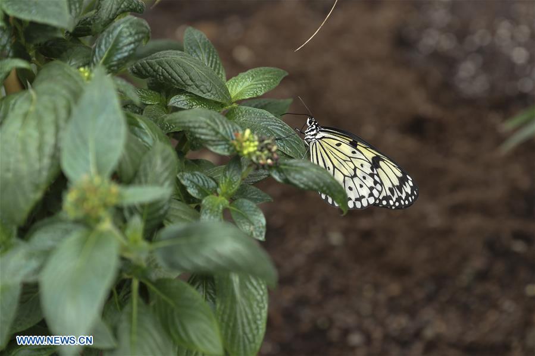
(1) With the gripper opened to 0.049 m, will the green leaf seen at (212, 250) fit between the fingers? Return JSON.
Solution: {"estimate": true}
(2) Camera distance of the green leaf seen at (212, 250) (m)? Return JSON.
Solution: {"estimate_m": 0.434}
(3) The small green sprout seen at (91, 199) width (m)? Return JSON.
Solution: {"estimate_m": 0.028}
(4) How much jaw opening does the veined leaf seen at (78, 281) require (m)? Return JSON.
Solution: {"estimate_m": 0.030}
